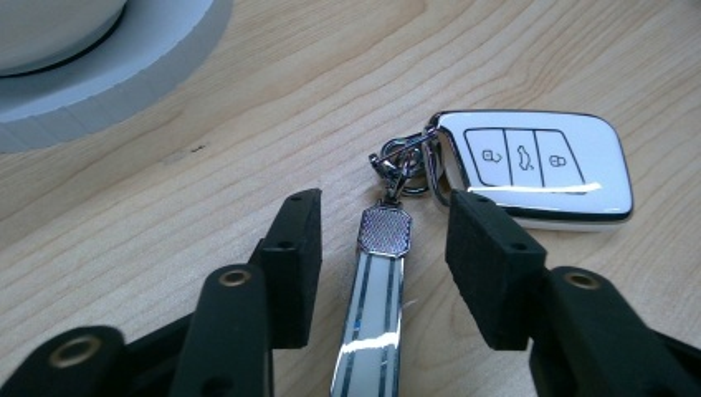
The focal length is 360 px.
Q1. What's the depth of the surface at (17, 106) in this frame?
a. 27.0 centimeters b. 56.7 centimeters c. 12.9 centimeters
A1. c

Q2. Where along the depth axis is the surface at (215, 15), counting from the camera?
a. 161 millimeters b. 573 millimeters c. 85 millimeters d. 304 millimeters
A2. a

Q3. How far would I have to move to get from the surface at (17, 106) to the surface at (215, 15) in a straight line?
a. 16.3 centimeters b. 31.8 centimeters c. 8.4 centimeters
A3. c

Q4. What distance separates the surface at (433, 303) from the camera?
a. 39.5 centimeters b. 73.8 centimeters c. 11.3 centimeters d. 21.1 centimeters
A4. c

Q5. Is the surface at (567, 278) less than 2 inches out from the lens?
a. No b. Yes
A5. a

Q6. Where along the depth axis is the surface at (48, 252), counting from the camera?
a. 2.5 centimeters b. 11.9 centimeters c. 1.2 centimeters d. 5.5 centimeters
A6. b

